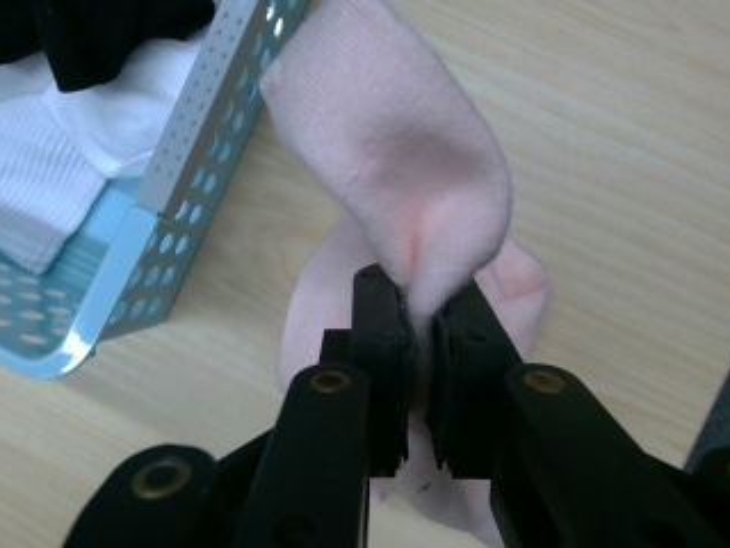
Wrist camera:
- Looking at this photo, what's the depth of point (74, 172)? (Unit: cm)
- ~23 cm
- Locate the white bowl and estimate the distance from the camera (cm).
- This photo doesn't show any white bowl.
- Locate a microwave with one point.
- There isn't a microwave in this view.
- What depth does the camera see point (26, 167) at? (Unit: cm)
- ~23 cm
